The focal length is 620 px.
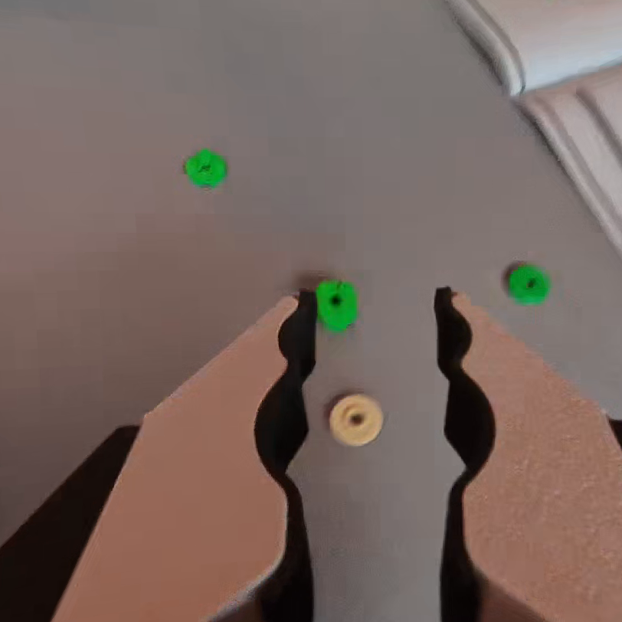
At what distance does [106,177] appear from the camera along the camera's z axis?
0.275 m

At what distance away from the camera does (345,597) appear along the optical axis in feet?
0.605

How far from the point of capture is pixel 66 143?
28.5 cm

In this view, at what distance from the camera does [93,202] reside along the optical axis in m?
0.268

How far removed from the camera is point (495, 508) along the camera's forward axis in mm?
76

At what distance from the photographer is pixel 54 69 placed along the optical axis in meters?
0.308

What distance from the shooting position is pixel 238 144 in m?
0.279
